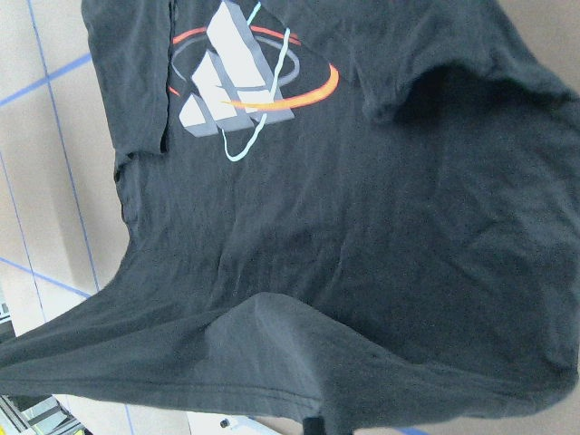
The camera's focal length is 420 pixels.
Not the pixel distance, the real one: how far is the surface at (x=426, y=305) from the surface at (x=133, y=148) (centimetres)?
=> 41.6 centimetres
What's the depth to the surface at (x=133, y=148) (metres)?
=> 0.548 metres from the camera.
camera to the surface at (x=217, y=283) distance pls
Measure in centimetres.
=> Its depth is about 48.4 centimetres.
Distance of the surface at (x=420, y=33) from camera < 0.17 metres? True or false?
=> false
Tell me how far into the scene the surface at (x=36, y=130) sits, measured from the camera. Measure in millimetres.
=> Looks like 787 millimetres.
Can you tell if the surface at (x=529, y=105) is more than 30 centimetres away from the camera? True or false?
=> false
